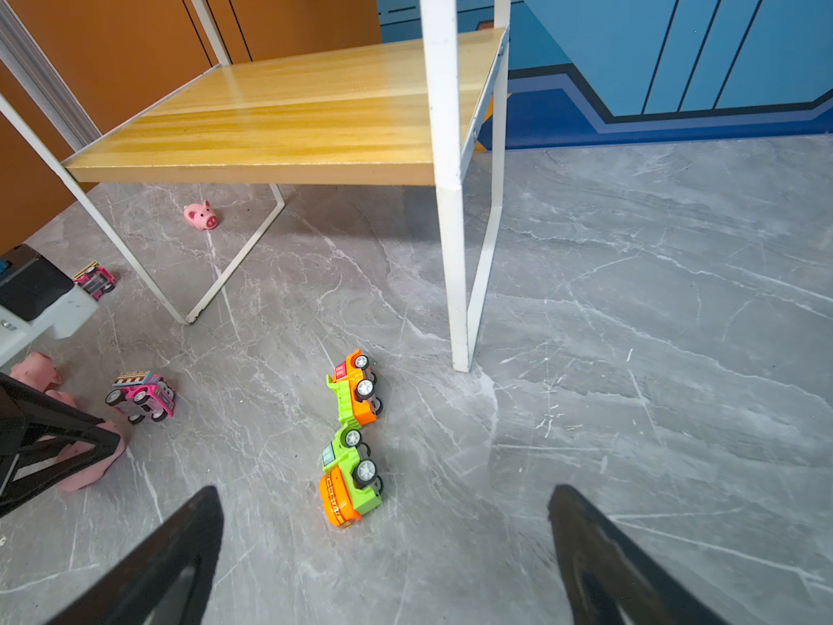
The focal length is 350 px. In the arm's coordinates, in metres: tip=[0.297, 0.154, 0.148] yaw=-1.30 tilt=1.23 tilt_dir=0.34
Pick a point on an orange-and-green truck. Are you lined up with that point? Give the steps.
Orange-and-green truck: at (350, 483)
Where the gripper would land if lowered vertically: (430, 581)
Error right in the image ≈ -0.041 m
Error up in the image ≈ 0.044 m
Image right, in the arm's axes = (cos(yaw), sin(yaw)) = (cos(-1.30), sin(-1.30)) = (0.267, -0.964)
Image up, in the arm's axes = (-sin(yaw), cos(yaw)) = (0.964, 0.267)
Move = error right · image right + error up · image up = -0.041 · (0.267, -0.964) + 0.044 · (0.964, 0.267) = (0.031, 0.051) m
Goal = tip + move = (0.297, 0.154) + (0.031, 0.051) = (0.328, 0.205) m
Distance to move = √(0.031² + 0.051²) = 0.060 m
Lined up (within 0.02 m)? 0.060 ≥ 0.02, so no
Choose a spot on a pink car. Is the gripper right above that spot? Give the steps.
Pink car: at (142, 396)
Where the gripper would land if lowered vertically: (430, 581)
Error right in the image ≈ -0.213 m
Error up in the image ≈ 0.113 m
Image right, in the arm's axes = (cos(yaw), sin(yaw)) = (cos(-1.30), sin(-1.30)) = (0.267, -0.964)
Image up, in the arm's axes = (-sin(yaw), cos(yaw)) = (0.964, 0.267)
Move = error right · image right + error up · image up = -0.213 · (0.267, -0.964) + 0.113 · (0.964, 0.267) = (0.052, 0.236) m
Goal = tip + move = (0.297, 0.154) + (0.052, 0.236) = (0.349, 0.390) m
Distance to move = √(0.052² + 0.236²) = 0.242 m
Lined up (within 0.02 m)? 0.242 ≥ 0.02, so no
